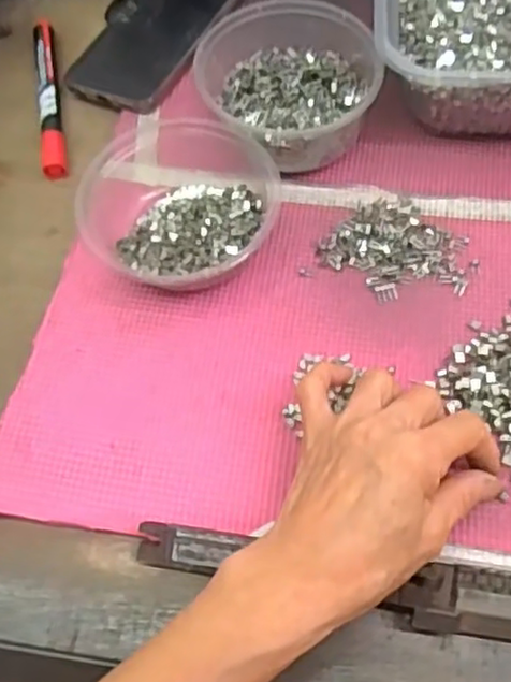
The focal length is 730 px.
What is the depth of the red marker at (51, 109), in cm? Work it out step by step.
Opposite edges: (44, 20), (55, 179)
True size across the line of sight ≈ 11.4 cm
Apparent size = √((55 - 44)² + (179 - 20)²) = 159 px
Depth = focal length · true size / apparent size = 730 · 11.4 / 159 = 52.3 cm
